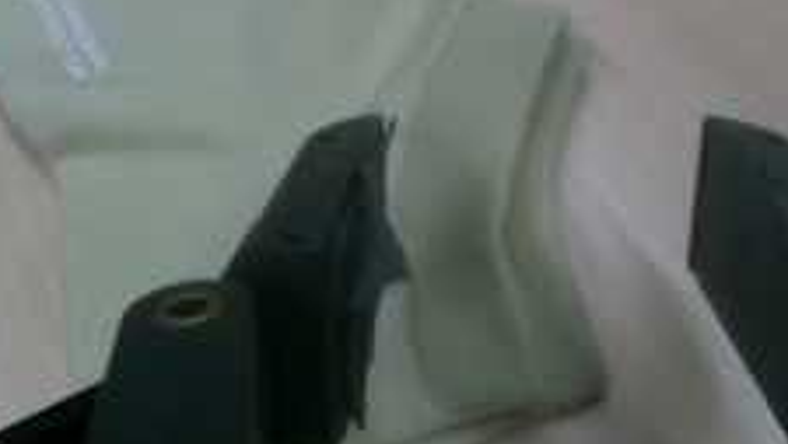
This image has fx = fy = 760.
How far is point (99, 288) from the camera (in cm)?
12.7
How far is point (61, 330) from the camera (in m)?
0.123
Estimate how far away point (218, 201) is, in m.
0.134
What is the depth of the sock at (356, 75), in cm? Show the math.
Real size ≈ 9.7 cm
Edges: (57, 182), (548, 7)
Apparent size = √((548 − 57)² + (182 − 7)²) = 521 px
Distance = focal length × real size ÷ apparent size = 760 × 9.7 ÷ 521 = 14.1 cm
